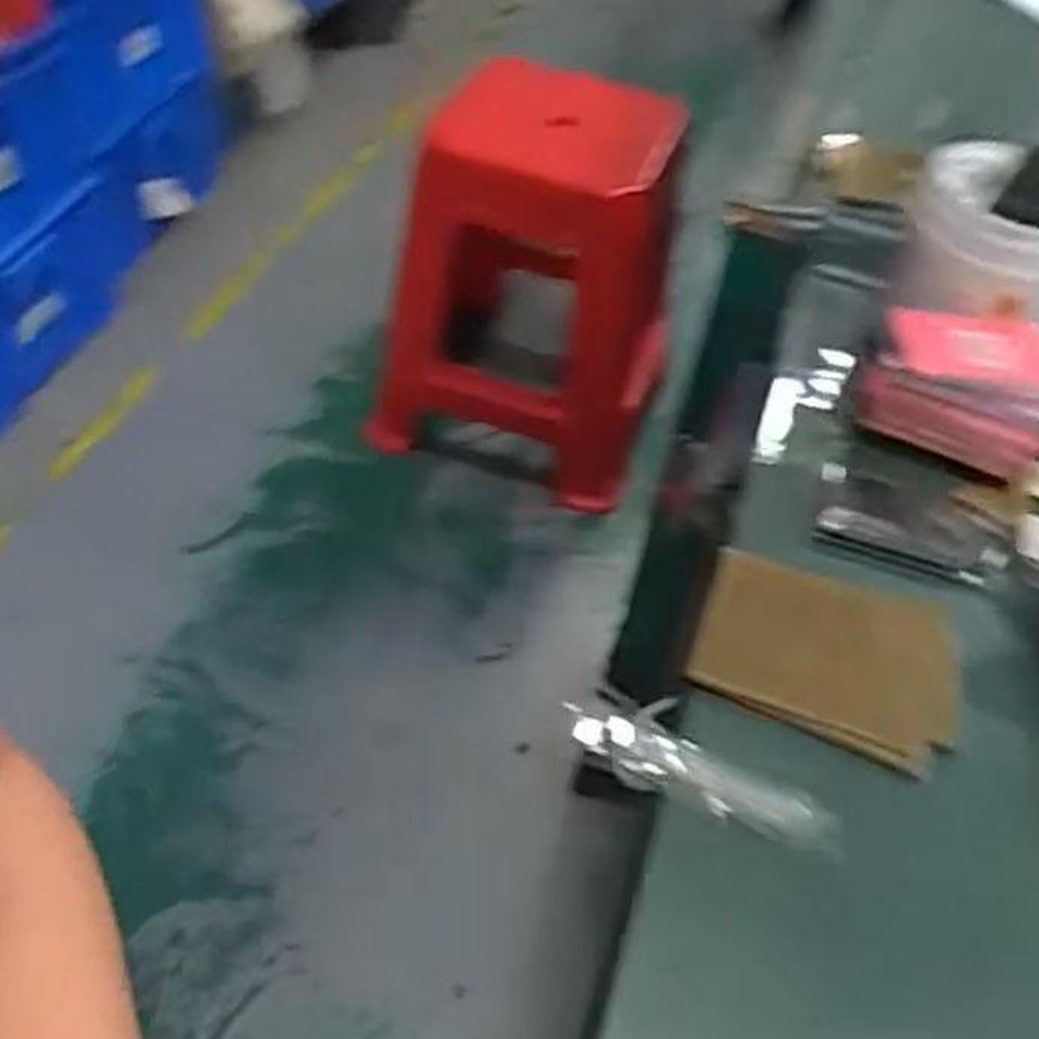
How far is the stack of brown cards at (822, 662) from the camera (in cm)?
48.0
